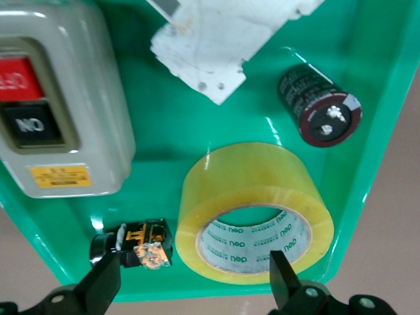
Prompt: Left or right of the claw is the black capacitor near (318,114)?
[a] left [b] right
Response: b

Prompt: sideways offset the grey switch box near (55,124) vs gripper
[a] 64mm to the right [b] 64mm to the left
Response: b

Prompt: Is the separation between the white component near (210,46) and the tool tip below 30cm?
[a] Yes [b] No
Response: a

